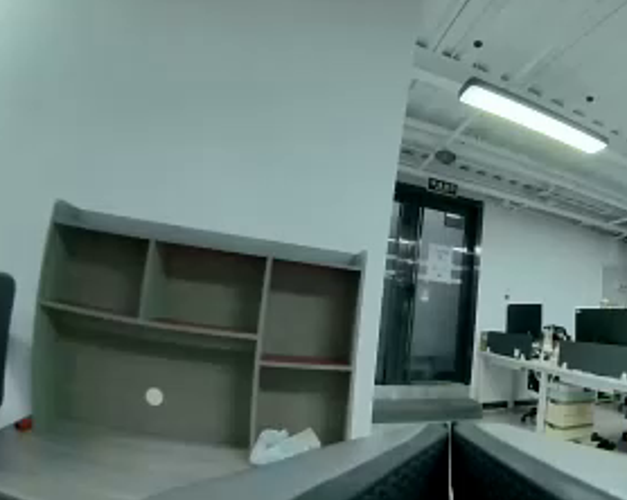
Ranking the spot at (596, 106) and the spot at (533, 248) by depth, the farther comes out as the spot at (533, 248).
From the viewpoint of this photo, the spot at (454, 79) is 1.97 meters away.
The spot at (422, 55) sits 1.97 meters from the camera.
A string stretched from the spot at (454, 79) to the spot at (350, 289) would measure 1.73 meters.
